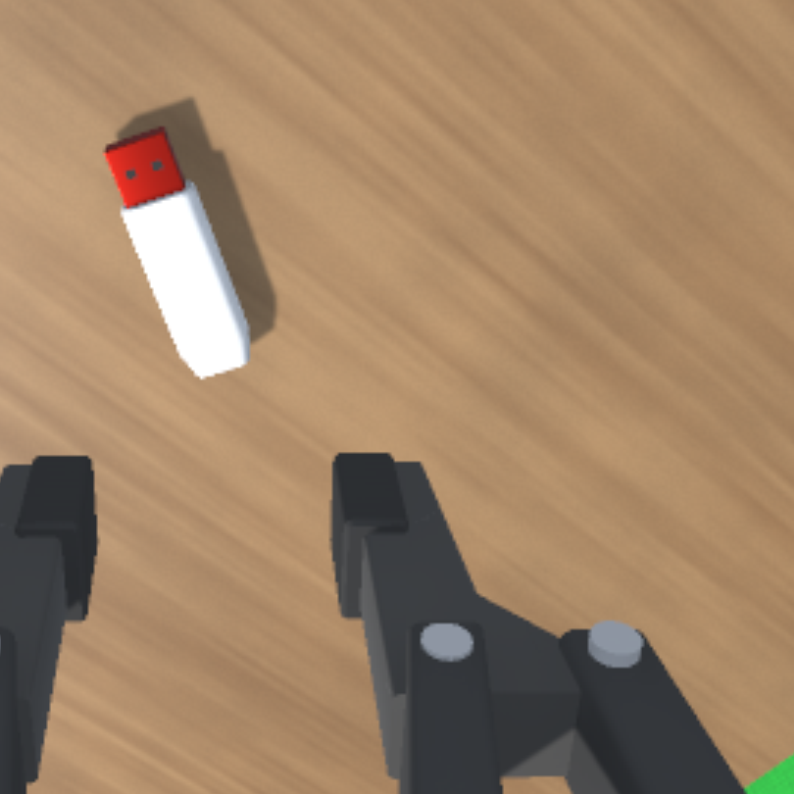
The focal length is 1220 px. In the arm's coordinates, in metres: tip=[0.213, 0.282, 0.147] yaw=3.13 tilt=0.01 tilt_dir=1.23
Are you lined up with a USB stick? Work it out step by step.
USB stick: at (180, 254)
Where the gripper would land: (218, 183)
Error right in the image: about -0.008 m
Error up in the image: about -0.011 m
Image right, in the arm's axes = (cos(yaw), sin(yaw)) = (cos(3.13), sin(3.13)) = (-1.000, 0.012)
Image up, in the arm's axes = (-sin(yaw), cos(yaw)) = (-0.012, -1.000)
Move = error right * image right + error up * image up = -0.008 * (-1.000, 0.012) + (-0.011) * (-0.012, -1.000) = (0.008, 0.011) m
New position = tip + move = (0.213, 0.282) + (0.008, 0.011) = (0.221, 0.293) m
Distance to move = sqrt(0.008^2 + 0.011^2) = 0.014 m
Lined up (within 0.02 m)? 0.014 < 0.02, so yes
